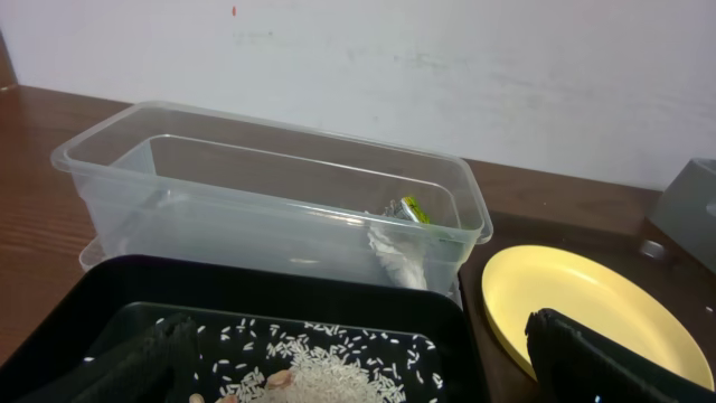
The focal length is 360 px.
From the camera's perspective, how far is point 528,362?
0.908 ft

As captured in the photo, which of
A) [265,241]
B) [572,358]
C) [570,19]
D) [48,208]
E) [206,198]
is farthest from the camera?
[570,19]

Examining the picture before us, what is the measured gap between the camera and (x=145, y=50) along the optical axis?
0.543m

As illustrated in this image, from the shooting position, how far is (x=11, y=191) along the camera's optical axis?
0.360 meters

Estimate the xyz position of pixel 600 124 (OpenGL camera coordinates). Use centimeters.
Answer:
(38.7, 12.5, -58.2)

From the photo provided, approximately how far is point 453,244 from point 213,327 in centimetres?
18.7

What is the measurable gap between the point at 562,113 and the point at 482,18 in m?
0.201

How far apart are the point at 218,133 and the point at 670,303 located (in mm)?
501

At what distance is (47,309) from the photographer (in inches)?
10.22

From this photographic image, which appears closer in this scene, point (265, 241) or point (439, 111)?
point (265, 241)

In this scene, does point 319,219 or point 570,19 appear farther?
point 570,19

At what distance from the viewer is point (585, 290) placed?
14.60 inches

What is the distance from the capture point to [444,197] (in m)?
0.362

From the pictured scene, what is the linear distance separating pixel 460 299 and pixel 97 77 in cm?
62.5

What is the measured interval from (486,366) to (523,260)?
144mm

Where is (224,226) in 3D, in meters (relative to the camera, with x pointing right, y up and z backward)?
(-0.102, -0.018, -0.270)

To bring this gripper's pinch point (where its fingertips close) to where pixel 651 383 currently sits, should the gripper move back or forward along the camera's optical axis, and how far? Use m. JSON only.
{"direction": "back", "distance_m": 0.036}

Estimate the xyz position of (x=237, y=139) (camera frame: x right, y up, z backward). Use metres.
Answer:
(-0.124, 0.063, -0.365)

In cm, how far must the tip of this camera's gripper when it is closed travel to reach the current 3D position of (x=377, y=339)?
20.2

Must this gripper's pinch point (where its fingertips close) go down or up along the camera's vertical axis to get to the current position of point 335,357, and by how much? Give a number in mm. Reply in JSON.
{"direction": "down", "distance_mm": 79}

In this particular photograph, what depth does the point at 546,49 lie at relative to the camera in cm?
52.6

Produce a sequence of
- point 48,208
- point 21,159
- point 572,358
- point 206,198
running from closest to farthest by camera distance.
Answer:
point 572,358, point 206,198, point 48,208, point 21,159

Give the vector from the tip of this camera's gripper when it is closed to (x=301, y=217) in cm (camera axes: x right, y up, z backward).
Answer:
(-4.1, 2.3, -16.0)

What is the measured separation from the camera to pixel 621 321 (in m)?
0.341

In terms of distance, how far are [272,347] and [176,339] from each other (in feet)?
0.638

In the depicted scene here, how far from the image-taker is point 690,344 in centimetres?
30.8
